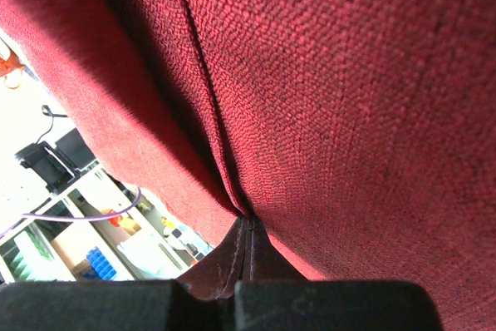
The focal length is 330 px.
<question>How far laterally do the gripper fingers have to travel to be aligned with the cloth at pixel (349, 113)? Tell me briefly.</question>
<answer>Approximately 2.1 cm right.</answer>
<question>The cloth at pixel (349, 113) — depth? Answer in a sentence.</question>
<answer>I'd say 5.6 cm.</answer>
